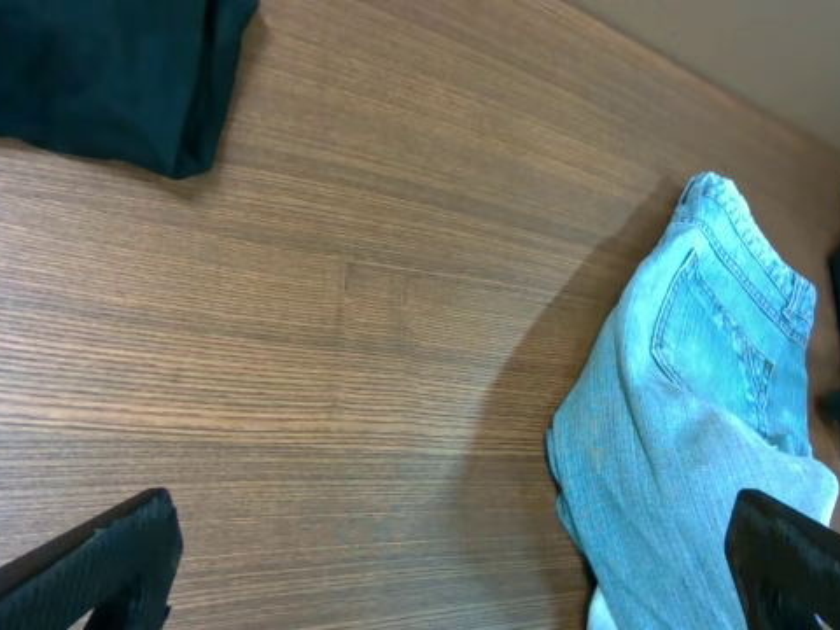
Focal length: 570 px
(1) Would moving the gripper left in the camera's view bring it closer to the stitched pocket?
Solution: no
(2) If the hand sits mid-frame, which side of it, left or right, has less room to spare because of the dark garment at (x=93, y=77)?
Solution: left
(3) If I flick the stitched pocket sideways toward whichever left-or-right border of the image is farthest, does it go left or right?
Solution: left
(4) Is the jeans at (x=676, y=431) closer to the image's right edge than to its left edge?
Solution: yes
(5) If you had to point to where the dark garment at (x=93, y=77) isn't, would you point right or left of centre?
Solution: right
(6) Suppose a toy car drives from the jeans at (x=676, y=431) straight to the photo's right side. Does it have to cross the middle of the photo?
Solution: no
